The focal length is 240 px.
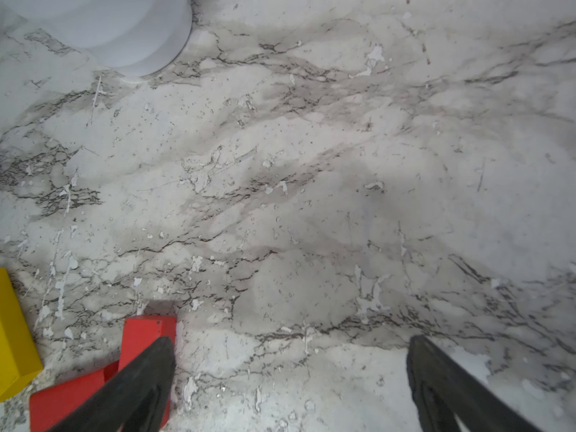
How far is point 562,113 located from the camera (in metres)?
0.147

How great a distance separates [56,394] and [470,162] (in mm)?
298

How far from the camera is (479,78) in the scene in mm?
160

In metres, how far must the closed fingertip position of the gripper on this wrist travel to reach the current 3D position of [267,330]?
0.063

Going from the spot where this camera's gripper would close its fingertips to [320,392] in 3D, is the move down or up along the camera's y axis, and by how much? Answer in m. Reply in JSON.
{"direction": "down", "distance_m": 0.046}

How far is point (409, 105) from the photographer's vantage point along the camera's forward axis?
0.165 m

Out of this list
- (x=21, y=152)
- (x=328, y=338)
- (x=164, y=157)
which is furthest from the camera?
(x=21, y=152)

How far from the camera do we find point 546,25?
15.8 centimetres

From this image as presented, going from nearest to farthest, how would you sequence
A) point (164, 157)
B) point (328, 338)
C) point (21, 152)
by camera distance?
point (328, 338), point (164, 157), point (21, 152)

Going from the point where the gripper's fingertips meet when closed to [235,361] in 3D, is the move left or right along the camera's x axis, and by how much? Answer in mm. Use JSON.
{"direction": "left", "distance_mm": 32}

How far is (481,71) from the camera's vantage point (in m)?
0.160

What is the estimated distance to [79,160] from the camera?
208 mm

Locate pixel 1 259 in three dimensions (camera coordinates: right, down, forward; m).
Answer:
(-0.246, 0.035, 0.203)

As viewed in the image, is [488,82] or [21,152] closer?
[488,82]

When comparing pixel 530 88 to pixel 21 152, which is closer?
pixel 530 88

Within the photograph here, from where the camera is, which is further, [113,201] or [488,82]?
[113,201]

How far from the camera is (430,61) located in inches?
6.61

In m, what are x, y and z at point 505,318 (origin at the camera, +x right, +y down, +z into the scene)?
(0.118, 0.052, 0.134)

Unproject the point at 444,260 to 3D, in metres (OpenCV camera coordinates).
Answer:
(0.092, 0.025, 0.144)

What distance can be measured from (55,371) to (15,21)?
34.5 centimetres

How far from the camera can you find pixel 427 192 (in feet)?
0.501

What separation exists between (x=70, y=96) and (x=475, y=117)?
33.7cm

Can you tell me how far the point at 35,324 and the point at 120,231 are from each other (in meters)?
0.094

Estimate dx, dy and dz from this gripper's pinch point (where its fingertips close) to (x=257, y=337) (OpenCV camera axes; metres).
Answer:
(-0.018, 0.022, 0.059)

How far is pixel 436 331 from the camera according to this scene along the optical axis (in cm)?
13.9

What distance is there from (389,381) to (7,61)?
0.445 meters

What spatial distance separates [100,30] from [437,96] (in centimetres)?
22.9
